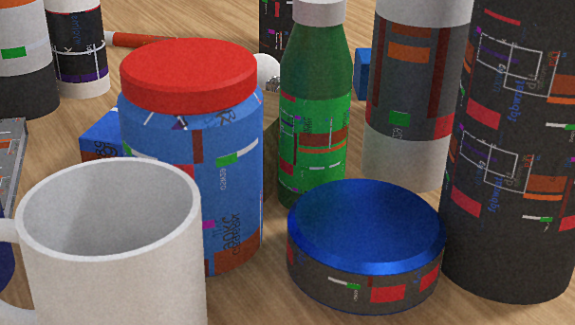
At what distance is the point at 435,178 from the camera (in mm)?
432

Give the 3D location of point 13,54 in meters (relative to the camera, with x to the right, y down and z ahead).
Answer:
(-0.209, -0.083, 0.481)

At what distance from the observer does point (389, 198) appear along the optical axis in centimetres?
36.5

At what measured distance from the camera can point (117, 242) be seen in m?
0.312

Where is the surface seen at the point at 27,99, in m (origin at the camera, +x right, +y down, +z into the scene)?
(-0.207, -0.051, 0.503)

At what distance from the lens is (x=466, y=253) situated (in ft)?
1.128

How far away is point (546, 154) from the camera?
0.979 ft

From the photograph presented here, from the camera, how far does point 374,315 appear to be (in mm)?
328

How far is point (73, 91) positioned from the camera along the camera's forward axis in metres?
0.544

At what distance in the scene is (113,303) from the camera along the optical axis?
0.240 meters

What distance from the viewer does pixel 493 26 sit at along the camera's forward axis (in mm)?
288

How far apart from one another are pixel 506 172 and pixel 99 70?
0.364 m

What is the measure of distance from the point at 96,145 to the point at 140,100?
121mm

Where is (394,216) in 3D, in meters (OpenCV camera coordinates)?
(0.057, 0.029, 0.350)
